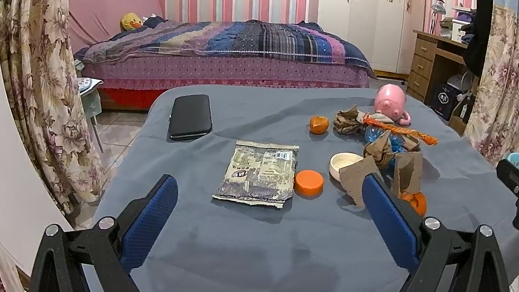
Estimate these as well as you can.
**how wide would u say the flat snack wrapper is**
It measures about 9.3 cm.

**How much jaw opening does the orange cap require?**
Best guess: 3.8 cm.

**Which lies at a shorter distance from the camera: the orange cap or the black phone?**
Looks like the orange cap.

